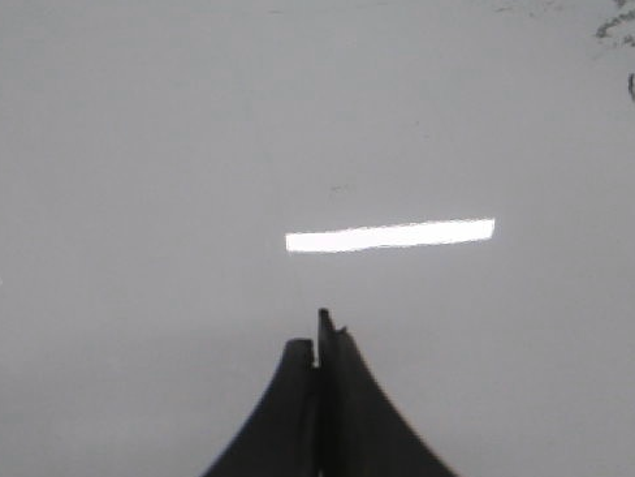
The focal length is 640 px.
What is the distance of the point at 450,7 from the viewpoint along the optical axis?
1.114 ft

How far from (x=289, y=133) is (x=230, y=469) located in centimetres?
27.6

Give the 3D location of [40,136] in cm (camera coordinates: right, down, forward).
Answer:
(-14.9, -5.5, 34.4)

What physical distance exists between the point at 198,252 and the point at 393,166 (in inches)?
4.39

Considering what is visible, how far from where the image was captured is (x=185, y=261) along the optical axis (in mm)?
335

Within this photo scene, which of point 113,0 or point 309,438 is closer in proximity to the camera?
point 309,438

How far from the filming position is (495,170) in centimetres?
33.2

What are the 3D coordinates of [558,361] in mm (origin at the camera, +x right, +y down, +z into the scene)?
(120, 61, 324)

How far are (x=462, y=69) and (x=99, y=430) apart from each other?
265mm

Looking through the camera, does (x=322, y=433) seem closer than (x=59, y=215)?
Yes

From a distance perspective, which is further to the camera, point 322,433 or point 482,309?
point 482,309

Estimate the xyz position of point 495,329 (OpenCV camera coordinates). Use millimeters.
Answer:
(89, 45, 326)

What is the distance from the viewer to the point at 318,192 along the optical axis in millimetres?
335

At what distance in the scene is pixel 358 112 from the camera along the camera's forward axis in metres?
0.337

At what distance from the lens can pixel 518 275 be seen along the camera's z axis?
0.328 metres

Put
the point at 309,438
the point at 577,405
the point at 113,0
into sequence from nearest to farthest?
the point at 309,438 < the point at 577,405 < the point at 113,0

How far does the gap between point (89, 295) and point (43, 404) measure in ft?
0.195

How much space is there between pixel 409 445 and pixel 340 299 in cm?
25.1

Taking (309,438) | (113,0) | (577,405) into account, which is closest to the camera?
(309,438)

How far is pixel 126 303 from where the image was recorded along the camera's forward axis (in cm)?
33.5

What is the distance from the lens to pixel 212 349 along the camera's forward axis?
33.2 centimetres

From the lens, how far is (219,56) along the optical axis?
34.3 centimetres
